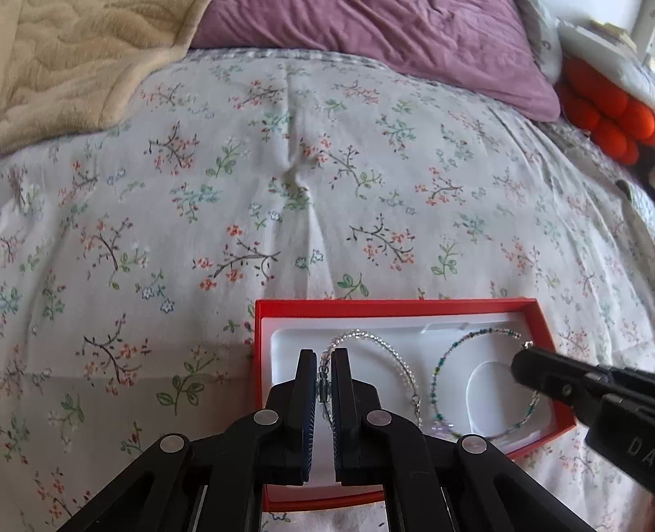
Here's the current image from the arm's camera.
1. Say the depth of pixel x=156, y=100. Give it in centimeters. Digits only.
24.3
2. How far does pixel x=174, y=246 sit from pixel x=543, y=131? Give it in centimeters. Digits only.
72.6
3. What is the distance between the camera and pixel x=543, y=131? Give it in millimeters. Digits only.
483
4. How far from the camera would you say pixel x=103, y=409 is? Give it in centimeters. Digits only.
12.6
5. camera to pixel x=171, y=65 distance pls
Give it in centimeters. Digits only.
27.4
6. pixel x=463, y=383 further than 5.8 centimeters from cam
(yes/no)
yes
